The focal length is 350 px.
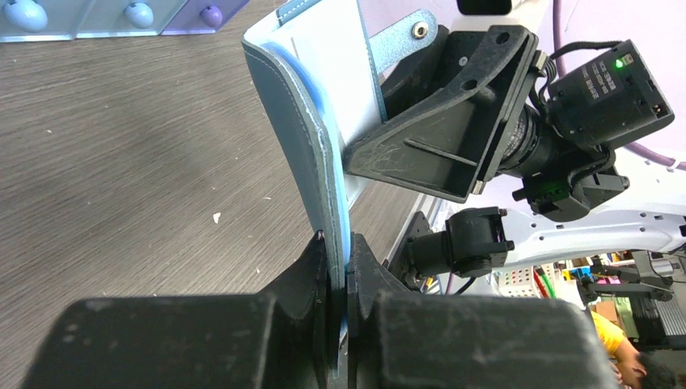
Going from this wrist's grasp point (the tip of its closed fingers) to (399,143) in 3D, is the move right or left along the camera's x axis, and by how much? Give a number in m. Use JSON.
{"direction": "right", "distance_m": 0.032}

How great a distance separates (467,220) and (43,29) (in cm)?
47.3

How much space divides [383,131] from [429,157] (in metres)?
0.036

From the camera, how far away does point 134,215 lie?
25.7cm

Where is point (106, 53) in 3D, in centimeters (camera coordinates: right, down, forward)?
(-18.9, -11.3, 27.6)

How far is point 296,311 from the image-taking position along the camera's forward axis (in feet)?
0.220

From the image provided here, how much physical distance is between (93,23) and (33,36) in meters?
0.037

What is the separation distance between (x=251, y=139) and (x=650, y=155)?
1.265ft

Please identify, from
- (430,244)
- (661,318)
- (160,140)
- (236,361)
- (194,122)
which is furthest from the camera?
(661,318)

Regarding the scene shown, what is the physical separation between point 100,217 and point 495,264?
0.440m

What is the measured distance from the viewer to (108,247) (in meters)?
0.237

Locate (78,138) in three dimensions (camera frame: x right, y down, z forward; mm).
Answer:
(-186, -39, 242)

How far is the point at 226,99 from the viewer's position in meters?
0.361

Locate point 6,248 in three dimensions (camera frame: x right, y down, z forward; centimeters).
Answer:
(-19.2, 3.0, 19.7)

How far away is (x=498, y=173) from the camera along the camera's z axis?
0.269 metres

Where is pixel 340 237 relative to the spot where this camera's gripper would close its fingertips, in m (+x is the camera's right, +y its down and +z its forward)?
(0.003, -0.006, -0.047)

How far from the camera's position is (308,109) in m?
0.102

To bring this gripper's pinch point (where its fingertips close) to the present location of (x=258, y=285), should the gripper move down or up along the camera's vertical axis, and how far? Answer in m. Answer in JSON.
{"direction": "down", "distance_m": 0.065}

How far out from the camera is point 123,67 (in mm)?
283

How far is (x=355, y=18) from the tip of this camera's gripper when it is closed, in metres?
0.103

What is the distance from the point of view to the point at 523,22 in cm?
21.1

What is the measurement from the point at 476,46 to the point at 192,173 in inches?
9.55

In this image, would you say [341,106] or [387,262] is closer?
[341,106]

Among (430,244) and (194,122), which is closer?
(194,122)

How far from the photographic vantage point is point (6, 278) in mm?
194

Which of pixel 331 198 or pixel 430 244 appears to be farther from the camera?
pixel 430 244

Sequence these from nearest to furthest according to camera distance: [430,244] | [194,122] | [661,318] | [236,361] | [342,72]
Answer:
[236,361] < [342,72] < [194,122] < [430,244] < [661,318]
